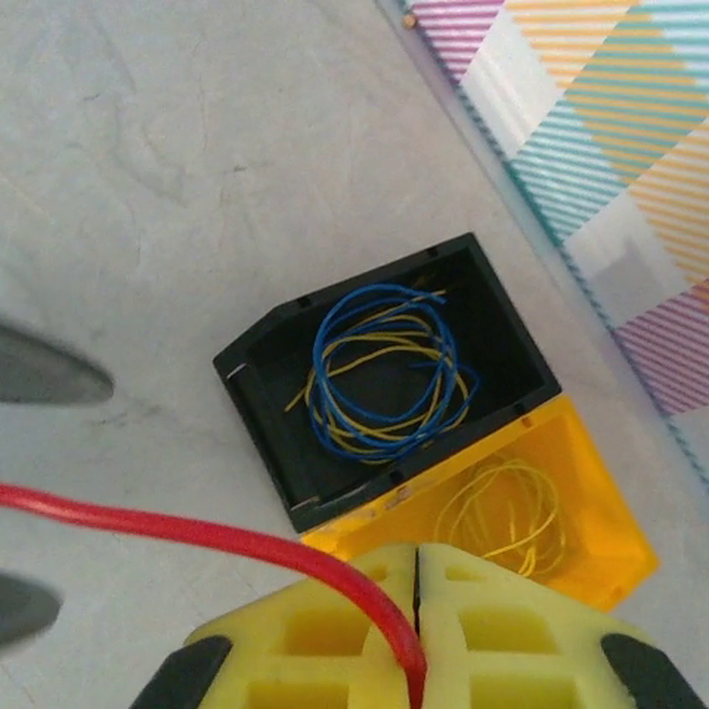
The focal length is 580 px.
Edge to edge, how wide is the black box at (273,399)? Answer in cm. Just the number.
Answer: 11.8
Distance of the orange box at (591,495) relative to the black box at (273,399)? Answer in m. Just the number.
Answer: 0.215
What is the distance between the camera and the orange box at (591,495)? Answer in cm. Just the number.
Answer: 36.9
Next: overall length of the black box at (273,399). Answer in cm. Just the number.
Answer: 18.1
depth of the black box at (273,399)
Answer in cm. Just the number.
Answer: 38.4
